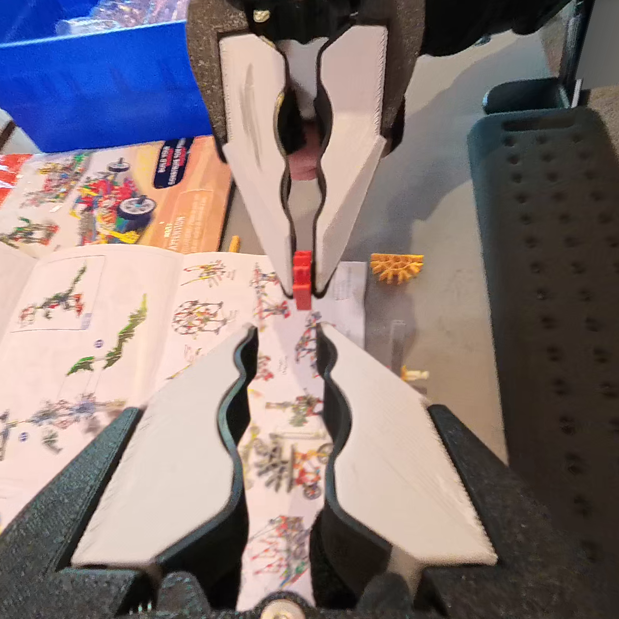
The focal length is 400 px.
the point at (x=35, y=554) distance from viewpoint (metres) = 0.055
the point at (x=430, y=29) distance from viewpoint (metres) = 0.282
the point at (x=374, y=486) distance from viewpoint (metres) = 0.071
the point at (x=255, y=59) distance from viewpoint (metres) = 0.172
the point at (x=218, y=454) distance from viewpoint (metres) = 0.077
